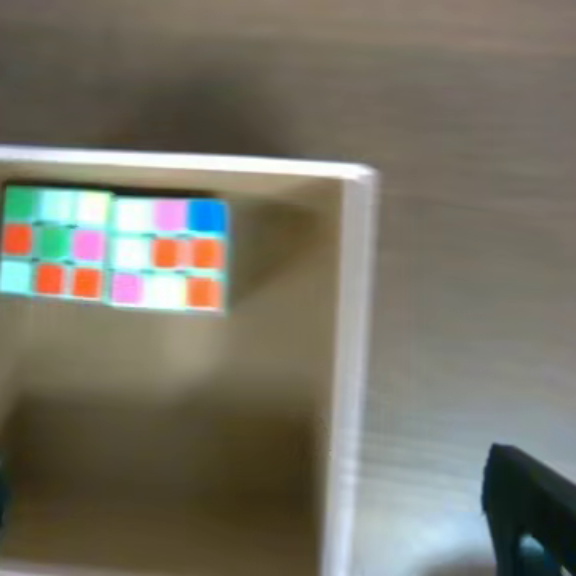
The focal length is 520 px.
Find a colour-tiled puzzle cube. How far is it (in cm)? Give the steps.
Pixel: (53, 248)
Edge pixels: (50, 297), (58, 188)
Size in pixels = sqrt((58 - 50)^2 + (297 - 188)^2) = 109 px
Actual size ≈ 5.6 cm
Depth = focal length * actual size / size in pixels = 520 * 5.6 / 109 = 26.7 cm
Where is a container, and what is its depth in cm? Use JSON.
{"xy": [170, 421], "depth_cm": 31.8}
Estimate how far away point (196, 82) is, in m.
0.33
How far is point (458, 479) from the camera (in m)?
0.31
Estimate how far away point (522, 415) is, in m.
0.31
